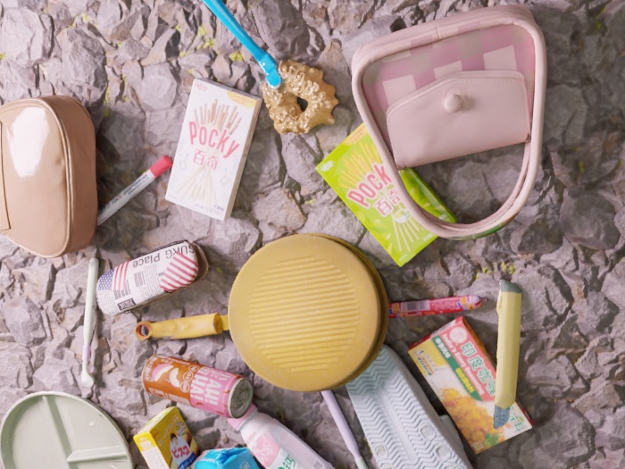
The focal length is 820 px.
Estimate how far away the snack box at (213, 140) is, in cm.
101.1
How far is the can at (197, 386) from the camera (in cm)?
108.4
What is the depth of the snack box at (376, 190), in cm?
95.5
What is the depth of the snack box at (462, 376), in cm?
99.1
